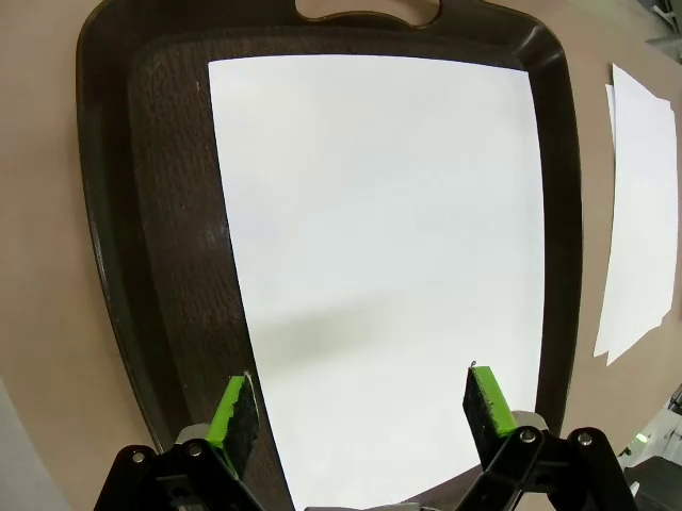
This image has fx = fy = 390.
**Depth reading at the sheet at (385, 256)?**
20.5 centimeters

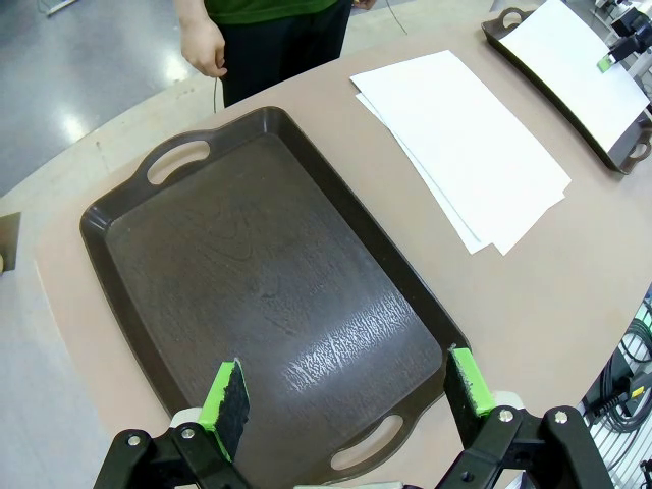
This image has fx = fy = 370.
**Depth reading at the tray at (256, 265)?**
39.0 centimeters

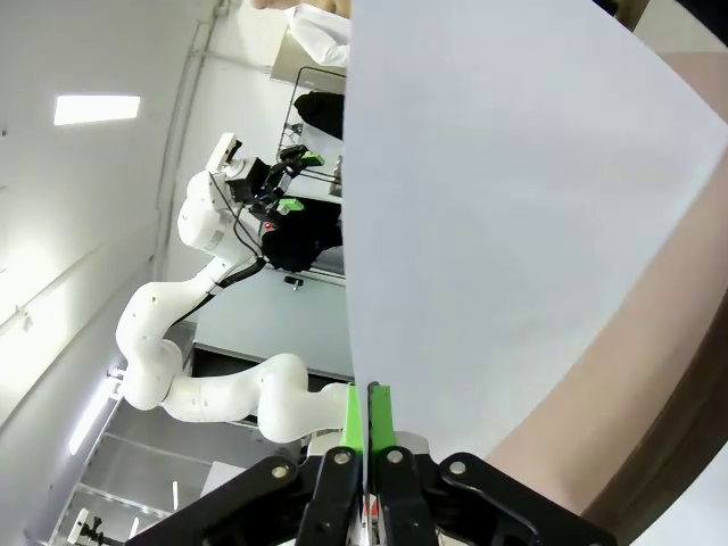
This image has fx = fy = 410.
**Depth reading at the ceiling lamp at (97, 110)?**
228.5 centimeters

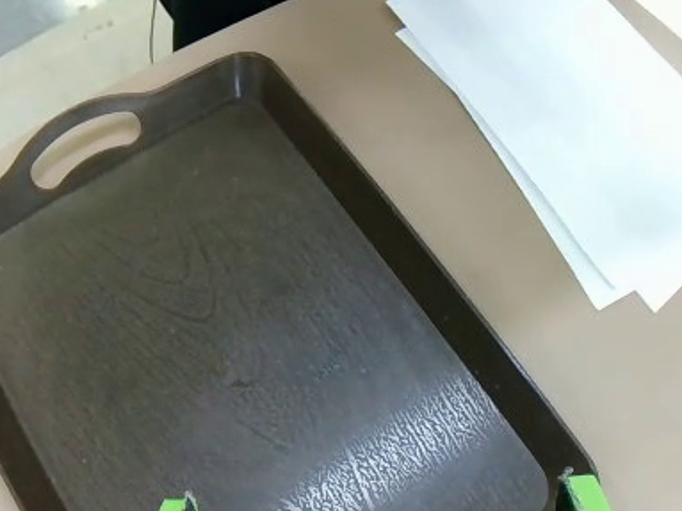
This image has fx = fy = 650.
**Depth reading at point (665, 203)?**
46.5 centimeters

